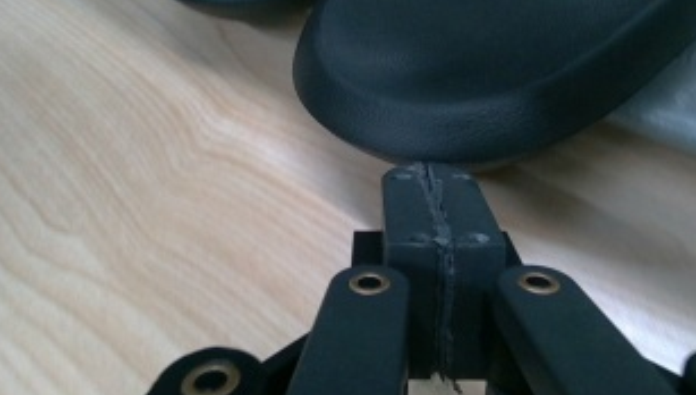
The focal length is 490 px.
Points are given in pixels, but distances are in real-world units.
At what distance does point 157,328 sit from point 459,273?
0.334 ft

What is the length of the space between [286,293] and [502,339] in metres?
0.077

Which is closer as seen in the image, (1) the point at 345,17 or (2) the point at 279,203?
(1) the point at 345,17

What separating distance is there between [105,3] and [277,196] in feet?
0.496

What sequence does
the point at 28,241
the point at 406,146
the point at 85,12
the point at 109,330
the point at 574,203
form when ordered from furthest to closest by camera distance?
the point at 85,12
the point at 28,241
the point at 109,330
the point at 574,203
the point at 406,146

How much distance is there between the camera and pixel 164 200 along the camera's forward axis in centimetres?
16.7

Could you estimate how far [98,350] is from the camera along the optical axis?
0.484 feet

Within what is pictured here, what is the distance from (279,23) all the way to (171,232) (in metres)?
0.090

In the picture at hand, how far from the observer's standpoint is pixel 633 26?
0.106m

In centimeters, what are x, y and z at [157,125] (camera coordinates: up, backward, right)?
(2.6, -18.5, -6.9)

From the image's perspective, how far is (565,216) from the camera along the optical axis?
0.125 meters

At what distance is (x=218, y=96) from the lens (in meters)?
0.183

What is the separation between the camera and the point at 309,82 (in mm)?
121

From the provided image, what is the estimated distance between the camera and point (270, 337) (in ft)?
0.440

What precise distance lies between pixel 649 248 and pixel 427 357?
0.070m

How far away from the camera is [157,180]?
0.172 m

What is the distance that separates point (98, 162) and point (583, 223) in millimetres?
164

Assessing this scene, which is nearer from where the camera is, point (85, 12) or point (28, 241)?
point (28, 241)

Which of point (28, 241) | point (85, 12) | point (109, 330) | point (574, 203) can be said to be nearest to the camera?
point (574, 203)

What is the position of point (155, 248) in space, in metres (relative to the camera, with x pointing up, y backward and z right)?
(-0.016, -0.159, -0.060)

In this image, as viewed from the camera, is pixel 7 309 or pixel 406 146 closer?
pixel 406 146

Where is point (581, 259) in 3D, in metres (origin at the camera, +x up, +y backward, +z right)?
(-0.015, -0.119, 0.058)

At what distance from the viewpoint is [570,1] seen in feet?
0.383
